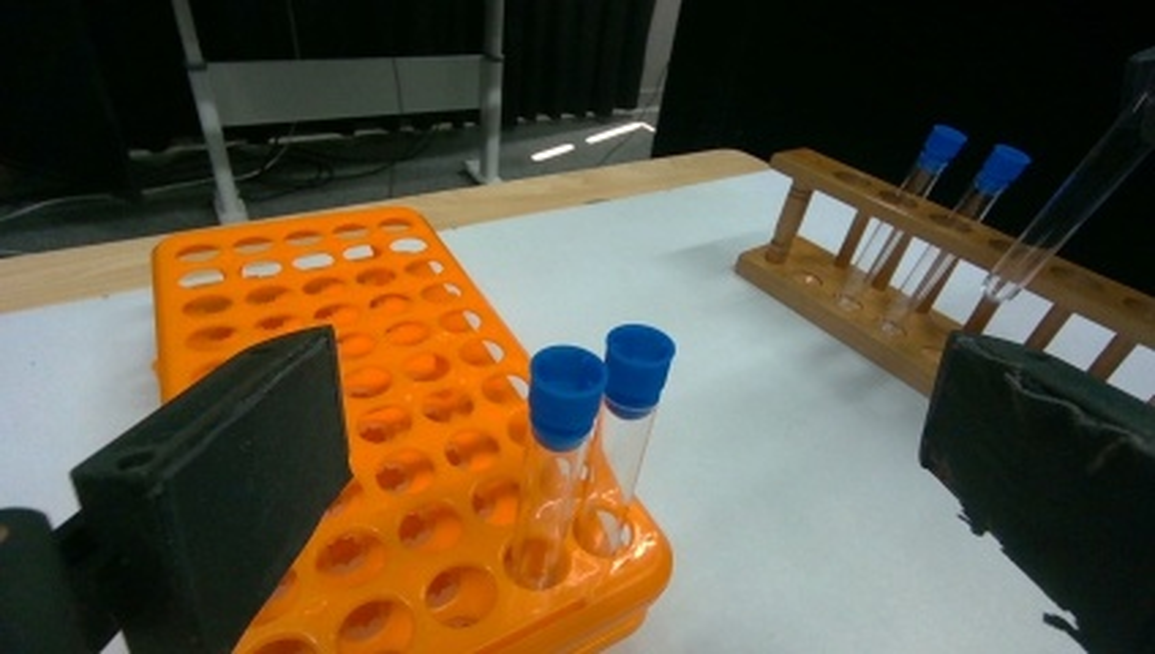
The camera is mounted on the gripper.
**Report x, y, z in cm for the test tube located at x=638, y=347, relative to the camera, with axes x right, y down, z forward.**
(1.5, 0.5, 14.3)

